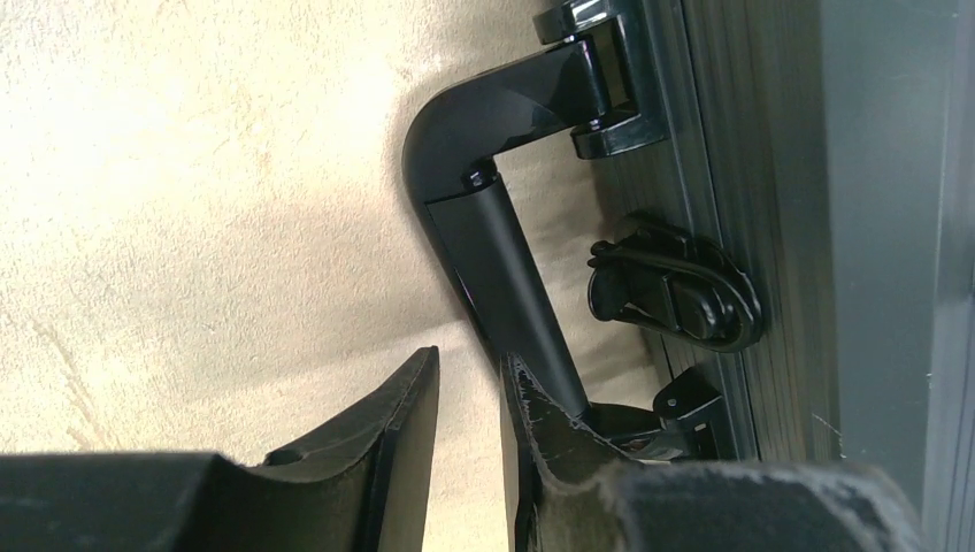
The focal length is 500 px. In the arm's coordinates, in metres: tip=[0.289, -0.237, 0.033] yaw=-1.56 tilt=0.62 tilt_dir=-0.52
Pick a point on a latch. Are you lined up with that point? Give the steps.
Latch: pixel (668, 284)
Spot straight below the gripper: (448, 329)
Gap right in the image ≈ 0.044 m
Gap up in the image ≈ 0.029 m
Image right, in the arm's axes = (cos(yaw), sin(yaw)) = (cos(-1.56), sin(-1.56)) = (0.011, -1.000)
Image up, in the arm's axes = (-sin(yaw), cos(yaw)) = (1.000, 0.011)
Move = gap right × image right + gap up × image up = 0.044 × (0.011, -1.000) + 0.029 × (1.000, 0.011) = (0.029, -0.044) m
Target = tip + move = (0.289, -0.237) + (0.029, -0.044) = (0.318, -0.281) m
Length of the move = √(0.029² + (-0.044)²) = 0.053 m
Lined up (within 0.02 m)? 0.053 ≥ 0.02, so no
